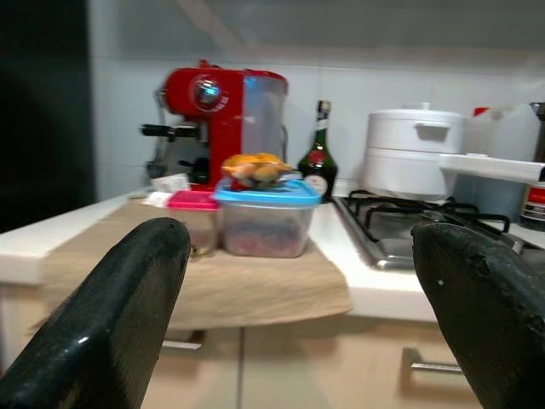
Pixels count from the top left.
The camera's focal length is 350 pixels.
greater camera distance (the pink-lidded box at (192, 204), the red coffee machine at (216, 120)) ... The red coffee machine.
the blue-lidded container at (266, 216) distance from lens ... 394 mm.
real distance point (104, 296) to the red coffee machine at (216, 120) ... 650 mm.
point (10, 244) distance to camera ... 407 mm.
